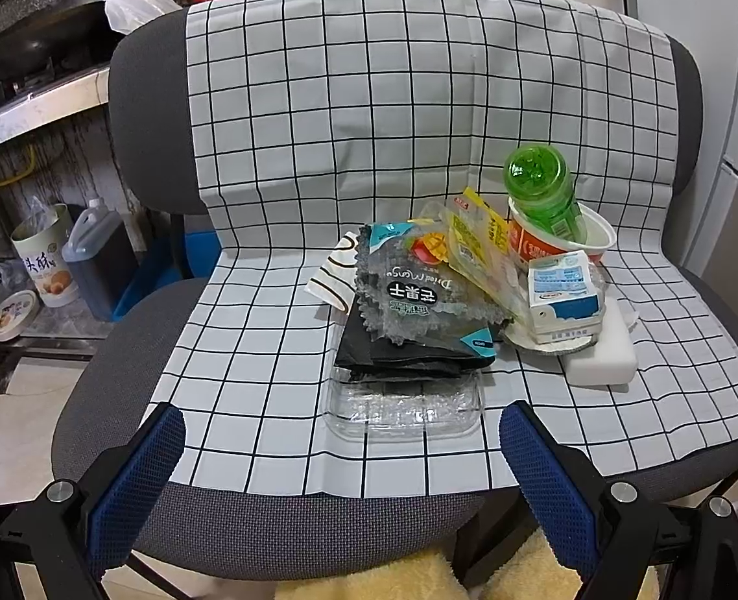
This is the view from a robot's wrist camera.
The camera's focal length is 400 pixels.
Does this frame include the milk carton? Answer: yes
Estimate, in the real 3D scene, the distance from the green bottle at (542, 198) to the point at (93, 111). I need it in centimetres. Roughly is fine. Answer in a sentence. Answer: The distance from the green bottle at (542, 198) to the point at (93, 111) is 114 cm.
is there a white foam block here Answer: yes
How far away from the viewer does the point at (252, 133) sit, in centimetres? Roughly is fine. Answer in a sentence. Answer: In camera coordinates, the point at (252, 133) has a depth of 43 cm.
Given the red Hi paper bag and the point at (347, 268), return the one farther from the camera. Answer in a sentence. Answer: I can't answer that: there isn't a red Hi paper bag in the photo.
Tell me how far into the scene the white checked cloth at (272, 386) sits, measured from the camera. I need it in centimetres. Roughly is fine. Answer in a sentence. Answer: Seen from the camera, the white checked cloth at (272, 386) lies at a depth of 36 cm.
